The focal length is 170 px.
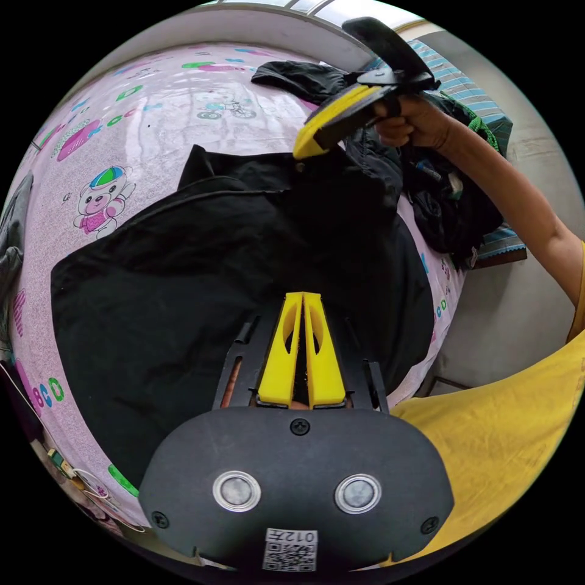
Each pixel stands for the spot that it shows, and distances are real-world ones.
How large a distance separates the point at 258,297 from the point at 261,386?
0.379ft

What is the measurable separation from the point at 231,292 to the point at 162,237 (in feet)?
0.278

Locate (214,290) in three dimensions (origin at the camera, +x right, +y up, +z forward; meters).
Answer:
(-0.076, 0.006, 0.150)

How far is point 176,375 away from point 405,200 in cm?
70.1

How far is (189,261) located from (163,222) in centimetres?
4.5

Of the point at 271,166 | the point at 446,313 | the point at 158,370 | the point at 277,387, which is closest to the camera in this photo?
the point at 277,387

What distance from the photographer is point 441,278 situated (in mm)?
530

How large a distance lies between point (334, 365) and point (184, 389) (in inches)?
5.53

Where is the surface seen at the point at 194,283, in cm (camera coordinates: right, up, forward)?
(-9.2, 1.3, 14.1)

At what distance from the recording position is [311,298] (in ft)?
0.379

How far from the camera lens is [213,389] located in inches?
5.39

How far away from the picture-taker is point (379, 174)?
1.090ft

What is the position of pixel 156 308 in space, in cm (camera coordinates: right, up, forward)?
(-12.5, -1.1, 12.4)

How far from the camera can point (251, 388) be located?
0.206ft

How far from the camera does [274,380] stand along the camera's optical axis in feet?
0.218

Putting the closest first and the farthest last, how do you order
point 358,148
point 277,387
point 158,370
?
point 277,387
point 158,370
point 358,148

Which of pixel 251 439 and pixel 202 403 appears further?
pixel 202 403

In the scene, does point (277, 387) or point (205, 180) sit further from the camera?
point (205, 180)

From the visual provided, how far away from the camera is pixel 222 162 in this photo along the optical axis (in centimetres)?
17.8

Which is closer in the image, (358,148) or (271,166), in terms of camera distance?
(271,166)

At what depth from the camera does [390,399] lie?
12.42 inches

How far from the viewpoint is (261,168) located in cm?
21.4

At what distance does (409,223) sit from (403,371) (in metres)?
0.441
